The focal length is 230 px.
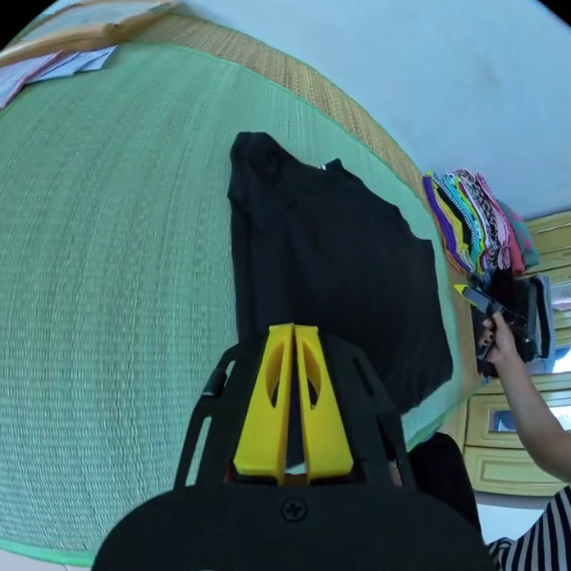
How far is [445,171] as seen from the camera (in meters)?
1.00

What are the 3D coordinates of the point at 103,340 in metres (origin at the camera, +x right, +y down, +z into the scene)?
(-0.174, 0.043, 0.175)

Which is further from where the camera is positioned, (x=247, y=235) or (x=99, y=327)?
(x=247, y=235)

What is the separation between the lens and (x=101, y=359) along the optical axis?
16.8 cm

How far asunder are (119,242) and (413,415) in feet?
2.06

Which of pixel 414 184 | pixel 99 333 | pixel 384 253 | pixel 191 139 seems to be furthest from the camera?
pixel 414 184

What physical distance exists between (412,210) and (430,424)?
0.70m

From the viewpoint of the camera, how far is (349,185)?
1.453 feet

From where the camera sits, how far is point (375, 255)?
0.41 meters

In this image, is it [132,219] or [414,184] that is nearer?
[132,219]

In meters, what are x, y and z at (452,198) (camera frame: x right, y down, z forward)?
(0.748, -0.437, 0.867)

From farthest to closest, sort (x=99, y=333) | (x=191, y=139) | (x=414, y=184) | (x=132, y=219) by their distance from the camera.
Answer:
1. (x=414, y=184)
2. (x=191, y=139)
3. (x=132, y=219)
4. (x=99, y=333)

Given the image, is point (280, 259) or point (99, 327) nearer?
point (99, 327)

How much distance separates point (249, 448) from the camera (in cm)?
5.8

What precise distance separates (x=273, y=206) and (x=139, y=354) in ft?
0.79

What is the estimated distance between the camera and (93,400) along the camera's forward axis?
14.9 centimetres

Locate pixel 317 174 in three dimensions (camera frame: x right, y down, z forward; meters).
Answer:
(0.054, -0.201, 0.393)

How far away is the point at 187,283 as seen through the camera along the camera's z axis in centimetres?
24.4

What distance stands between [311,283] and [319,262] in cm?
4.0

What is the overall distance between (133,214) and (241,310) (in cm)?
17.0

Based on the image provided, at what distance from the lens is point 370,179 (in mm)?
579

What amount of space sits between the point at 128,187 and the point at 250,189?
15.4 cm

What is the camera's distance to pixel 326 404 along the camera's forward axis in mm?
72
